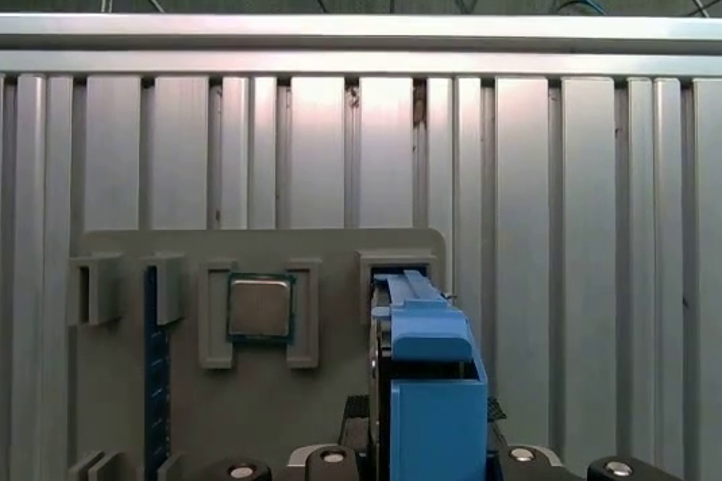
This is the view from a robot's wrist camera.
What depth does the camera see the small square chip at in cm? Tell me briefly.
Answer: 29.0 centimetres.
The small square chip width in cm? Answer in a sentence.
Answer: I'd estimate 3.4 centimetres.
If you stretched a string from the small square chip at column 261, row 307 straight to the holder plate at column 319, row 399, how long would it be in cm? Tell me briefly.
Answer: roughly 6.3 centimetres
